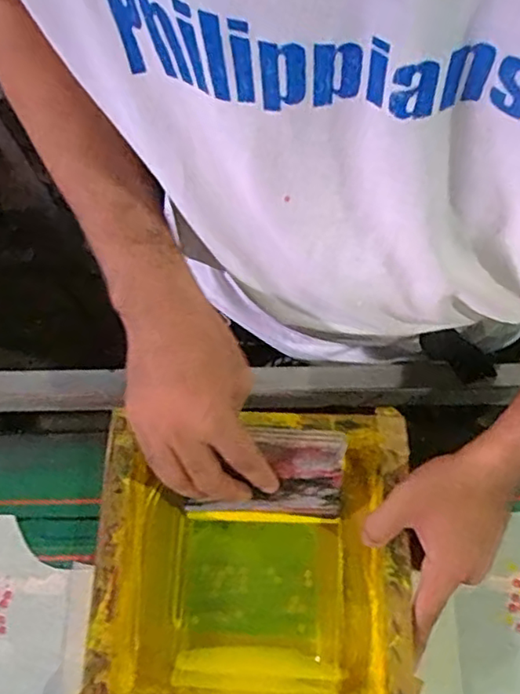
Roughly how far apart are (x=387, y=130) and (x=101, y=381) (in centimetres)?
39.6

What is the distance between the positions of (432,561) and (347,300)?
0.200 m

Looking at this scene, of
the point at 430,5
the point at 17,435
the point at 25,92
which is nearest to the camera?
the point at 430,5

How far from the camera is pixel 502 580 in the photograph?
1.608 ft

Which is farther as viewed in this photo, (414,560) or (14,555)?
(14,555)

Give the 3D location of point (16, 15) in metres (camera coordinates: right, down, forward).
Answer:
(-0.153, -0.208, 0.390)

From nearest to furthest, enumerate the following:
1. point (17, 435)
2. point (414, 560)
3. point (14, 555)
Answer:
point (414, 560) → point (14, 555) → point (17, 435)

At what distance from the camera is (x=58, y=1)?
0.279 m

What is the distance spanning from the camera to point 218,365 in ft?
1.327

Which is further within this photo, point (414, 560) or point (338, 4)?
point (414, 560)

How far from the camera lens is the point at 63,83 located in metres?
0.398

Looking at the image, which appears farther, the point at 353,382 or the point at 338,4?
the point at 353,382

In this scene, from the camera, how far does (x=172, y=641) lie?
481 millimetres

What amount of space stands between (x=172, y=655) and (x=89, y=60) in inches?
16.70

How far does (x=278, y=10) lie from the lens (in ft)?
0.744

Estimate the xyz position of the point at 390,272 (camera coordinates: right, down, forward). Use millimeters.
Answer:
(77, -43, 361)

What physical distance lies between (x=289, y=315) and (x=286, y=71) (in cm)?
22.5

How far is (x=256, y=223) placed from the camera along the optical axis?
1.157ft

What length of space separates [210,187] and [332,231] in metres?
0.075

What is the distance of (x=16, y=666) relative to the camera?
482 millimetres

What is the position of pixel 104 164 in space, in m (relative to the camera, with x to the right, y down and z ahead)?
(-0.100, -0.117, 0.396)

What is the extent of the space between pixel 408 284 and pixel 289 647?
0.306 metres

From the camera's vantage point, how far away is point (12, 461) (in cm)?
55.7
